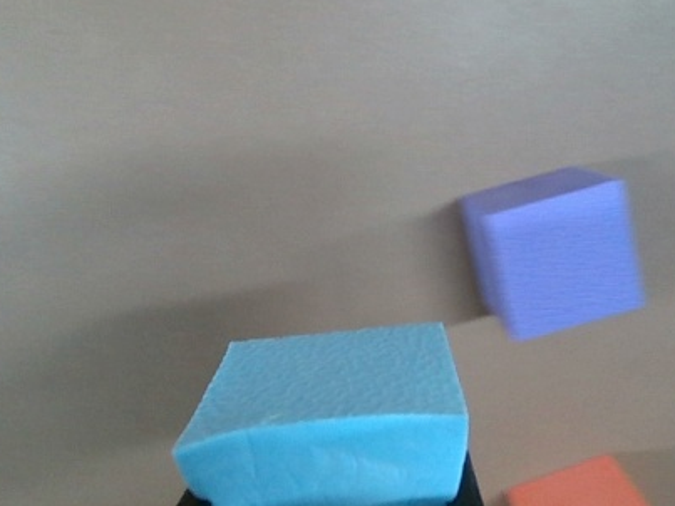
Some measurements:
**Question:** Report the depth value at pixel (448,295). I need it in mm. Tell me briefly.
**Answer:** The distance from the camera to pixel (448,295) is 342 mm.

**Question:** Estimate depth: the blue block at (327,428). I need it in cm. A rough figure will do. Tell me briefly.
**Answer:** The depth of the blue block at (327,428) is 13 cm.

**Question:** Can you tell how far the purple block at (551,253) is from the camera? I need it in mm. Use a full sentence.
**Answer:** Measured from the camera, the purple block at (551,253) is 276 mm away.

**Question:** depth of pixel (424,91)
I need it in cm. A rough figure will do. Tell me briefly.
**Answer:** Along the camera's viewing axis, pixel (424,91) is 32 cm out.

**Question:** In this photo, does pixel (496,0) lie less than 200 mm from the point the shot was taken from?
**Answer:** nope

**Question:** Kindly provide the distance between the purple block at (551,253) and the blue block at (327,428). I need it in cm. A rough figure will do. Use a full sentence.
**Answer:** The distance separating the purple block at (551,253) and the blue block at (327,428) is roughly 18 cm.

